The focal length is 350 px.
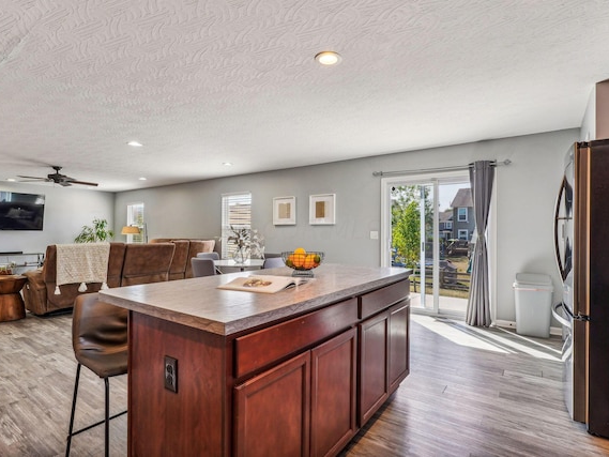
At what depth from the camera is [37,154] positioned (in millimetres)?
5268

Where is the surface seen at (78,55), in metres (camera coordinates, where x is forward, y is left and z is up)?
(2.30, 1.48, 1.14)

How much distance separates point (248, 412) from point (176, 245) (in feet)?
17.4

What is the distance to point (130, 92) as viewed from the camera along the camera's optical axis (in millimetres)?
2929

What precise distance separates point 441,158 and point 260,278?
3694mm

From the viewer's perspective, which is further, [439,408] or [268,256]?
[268,256]

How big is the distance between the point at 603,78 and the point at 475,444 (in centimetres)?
277

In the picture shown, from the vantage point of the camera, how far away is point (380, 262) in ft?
17.0

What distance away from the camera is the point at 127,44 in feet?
7.11

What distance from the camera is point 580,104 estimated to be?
311 cm

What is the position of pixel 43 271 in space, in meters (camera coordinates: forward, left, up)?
(4.56, 3.39, -0.56)

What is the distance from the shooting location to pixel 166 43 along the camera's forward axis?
2.15 m

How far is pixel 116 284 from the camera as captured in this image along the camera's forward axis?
202 inches

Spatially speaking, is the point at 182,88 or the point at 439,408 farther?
the point at 182,88

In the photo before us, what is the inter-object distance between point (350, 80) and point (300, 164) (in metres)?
3.28

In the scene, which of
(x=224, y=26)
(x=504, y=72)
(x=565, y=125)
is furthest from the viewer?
(x=565, y=125)

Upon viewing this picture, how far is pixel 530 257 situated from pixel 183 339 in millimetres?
4177

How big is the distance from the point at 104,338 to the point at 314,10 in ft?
6.86

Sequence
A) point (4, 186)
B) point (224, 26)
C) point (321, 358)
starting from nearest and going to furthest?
point (321, 358) < point (224, 26) < point (4, 186)

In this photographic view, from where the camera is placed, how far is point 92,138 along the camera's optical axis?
442cm

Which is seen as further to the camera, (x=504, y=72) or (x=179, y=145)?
(x=179, y=145)

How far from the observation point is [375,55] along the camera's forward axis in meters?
2.27

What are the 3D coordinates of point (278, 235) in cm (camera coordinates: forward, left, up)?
(644, 47, -14)
